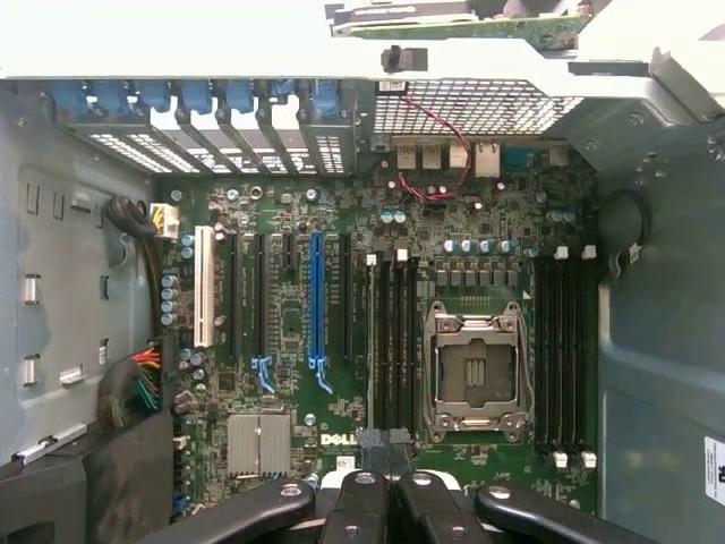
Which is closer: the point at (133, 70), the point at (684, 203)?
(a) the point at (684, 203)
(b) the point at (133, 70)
b
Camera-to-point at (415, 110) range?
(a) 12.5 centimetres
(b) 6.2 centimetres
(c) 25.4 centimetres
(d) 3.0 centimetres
c
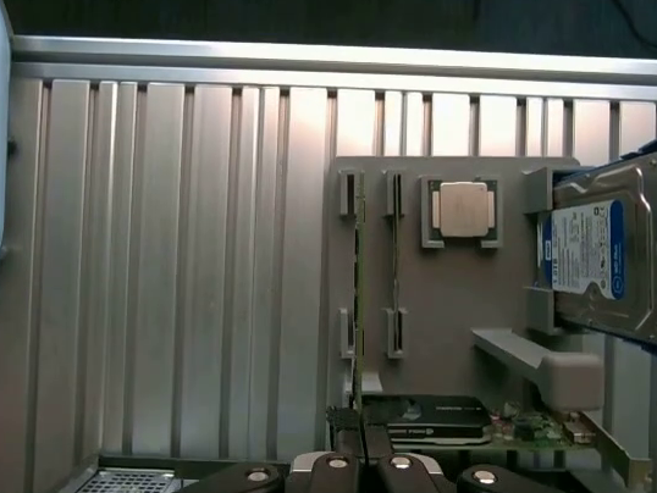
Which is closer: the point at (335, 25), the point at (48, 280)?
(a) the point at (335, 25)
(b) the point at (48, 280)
b
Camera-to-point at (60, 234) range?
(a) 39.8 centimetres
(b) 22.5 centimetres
a
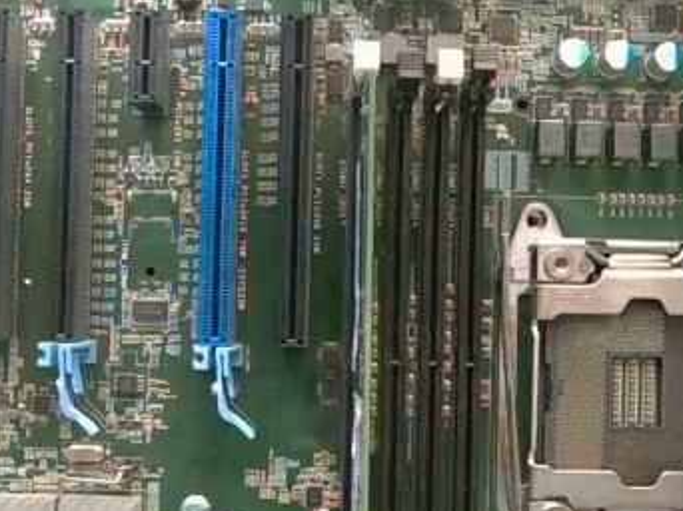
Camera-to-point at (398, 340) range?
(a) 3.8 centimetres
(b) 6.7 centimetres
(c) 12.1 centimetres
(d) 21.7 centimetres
d
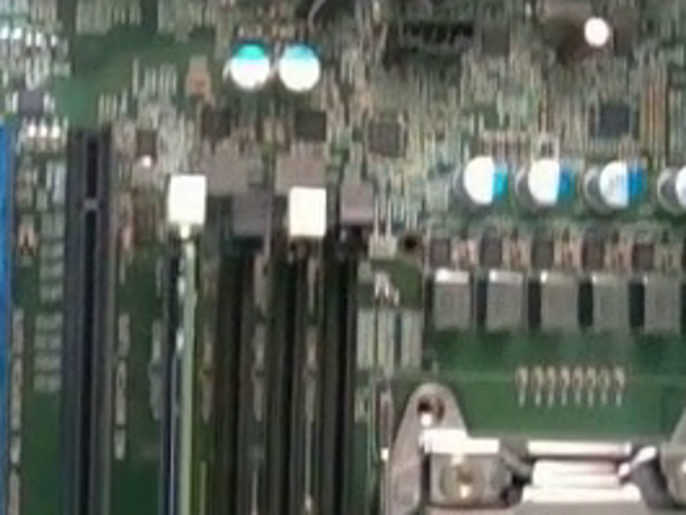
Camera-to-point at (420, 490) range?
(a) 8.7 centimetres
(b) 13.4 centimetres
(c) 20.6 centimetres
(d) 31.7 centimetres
c
